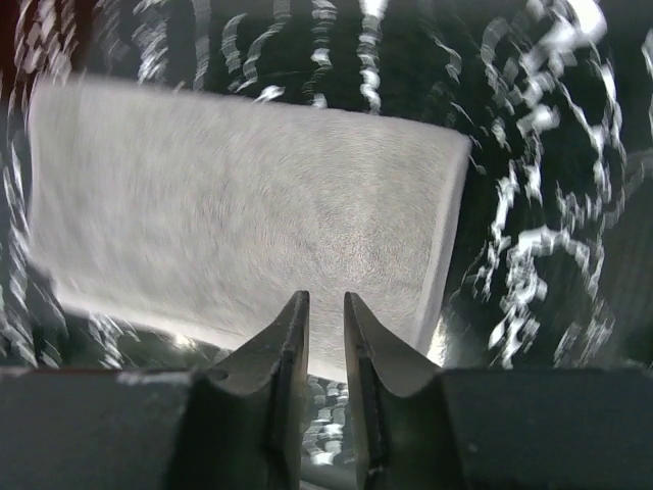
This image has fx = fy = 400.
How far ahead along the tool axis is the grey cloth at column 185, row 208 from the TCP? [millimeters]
149 millimeters
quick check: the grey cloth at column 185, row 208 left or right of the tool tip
Left
